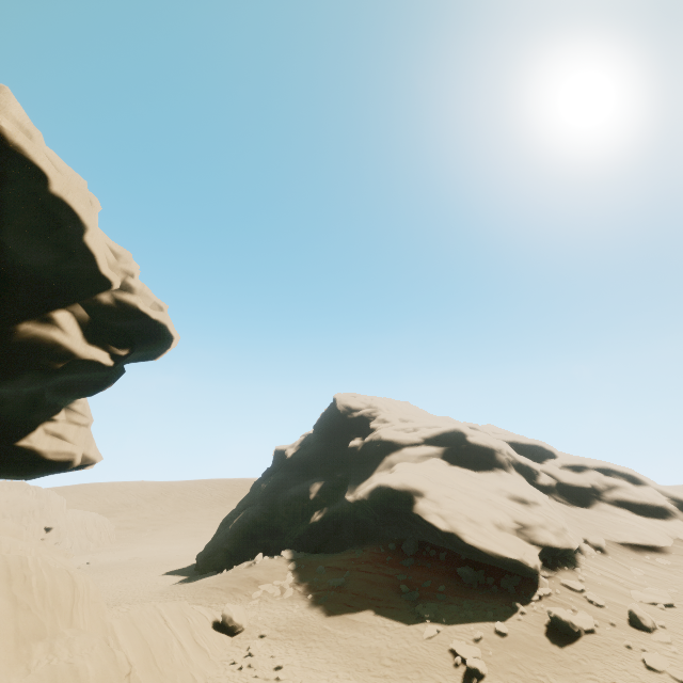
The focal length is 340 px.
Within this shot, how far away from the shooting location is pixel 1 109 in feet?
17.9

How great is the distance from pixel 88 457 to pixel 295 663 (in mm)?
14718

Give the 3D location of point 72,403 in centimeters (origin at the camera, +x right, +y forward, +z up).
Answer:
(-839, 1063, -194)

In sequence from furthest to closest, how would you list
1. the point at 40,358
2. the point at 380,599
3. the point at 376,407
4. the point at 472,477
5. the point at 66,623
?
the point at 376,407
the point at 472,477
the point at 380,599
the point at 66,623
the point at 40,358

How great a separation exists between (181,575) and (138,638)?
2575cm

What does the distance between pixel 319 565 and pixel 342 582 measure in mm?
4706

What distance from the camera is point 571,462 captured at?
3553 centimetres

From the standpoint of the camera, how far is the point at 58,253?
7.44 metres

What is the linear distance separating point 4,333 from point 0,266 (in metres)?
1.43

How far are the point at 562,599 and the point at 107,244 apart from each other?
26837 millimetres

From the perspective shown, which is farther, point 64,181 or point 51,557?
point 51,557

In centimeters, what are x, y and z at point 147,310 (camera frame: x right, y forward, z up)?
(-577, 1018, 94)

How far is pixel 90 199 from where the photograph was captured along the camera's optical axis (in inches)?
315

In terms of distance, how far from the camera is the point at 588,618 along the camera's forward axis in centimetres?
1733

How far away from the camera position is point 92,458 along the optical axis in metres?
11.3

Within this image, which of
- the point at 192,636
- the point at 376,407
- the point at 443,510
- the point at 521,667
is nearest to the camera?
the point at 521,667

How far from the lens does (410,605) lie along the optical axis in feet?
66.9

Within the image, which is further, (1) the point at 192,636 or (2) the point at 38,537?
(2) the point at 38,537

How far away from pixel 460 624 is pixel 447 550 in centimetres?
680

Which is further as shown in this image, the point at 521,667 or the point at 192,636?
the point at 192,636

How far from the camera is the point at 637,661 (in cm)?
1484

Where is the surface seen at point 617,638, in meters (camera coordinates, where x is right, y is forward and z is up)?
(13.13, 16.25, -14.14)

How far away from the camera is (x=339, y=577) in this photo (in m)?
24.7
